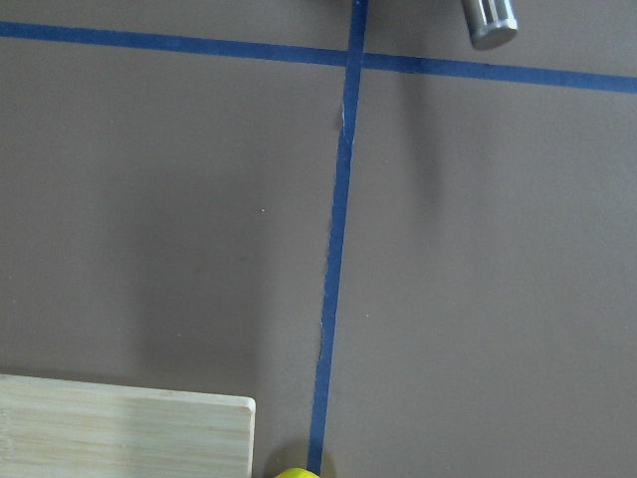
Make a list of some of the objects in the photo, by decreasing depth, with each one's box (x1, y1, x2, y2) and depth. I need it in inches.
light wooden board: [0, 374, 255, 478], 12.4 in
silver metal cylinder: [462, 0, 518, 50], 7.5 in

